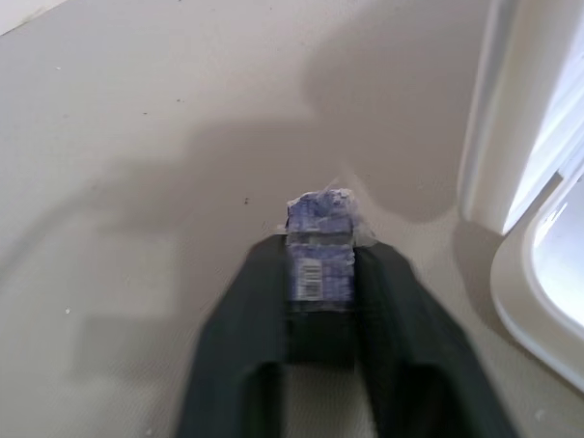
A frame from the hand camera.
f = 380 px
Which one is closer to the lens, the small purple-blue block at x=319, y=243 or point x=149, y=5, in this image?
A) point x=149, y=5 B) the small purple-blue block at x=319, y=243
B
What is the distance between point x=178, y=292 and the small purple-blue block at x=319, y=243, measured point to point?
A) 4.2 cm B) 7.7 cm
A
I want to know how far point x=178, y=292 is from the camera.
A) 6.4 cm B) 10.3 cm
B
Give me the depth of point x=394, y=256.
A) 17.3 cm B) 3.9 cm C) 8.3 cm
C
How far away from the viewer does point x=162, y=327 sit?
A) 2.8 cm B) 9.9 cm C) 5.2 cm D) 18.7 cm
B
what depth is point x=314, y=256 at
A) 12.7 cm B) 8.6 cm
B
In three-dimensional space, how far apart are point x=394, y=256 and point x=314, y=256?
1.8 cm
